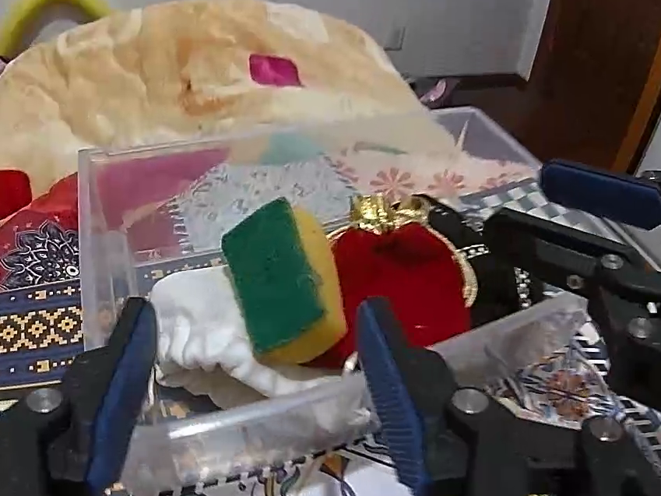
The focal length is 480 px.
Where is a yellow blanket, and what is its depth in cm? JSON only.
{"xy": [165, 72], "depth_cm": 71.2}
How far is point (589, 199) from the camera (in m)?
0.148
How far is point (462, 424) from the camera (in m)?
0.069
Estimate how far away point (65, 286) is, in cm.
26.4
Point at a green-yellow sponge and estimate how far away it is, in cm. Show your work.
Pixel: (278, 251)
Endpoints: (237, 298), (334, 267)
Span in pixels = √((334 - 237)² + (298 - 267)²) = 102 px
Real span ≈ 4.1 cm
Distance = focal length · real span / span in pixels = 480 · 4.1 / 102 = 19.3 cm
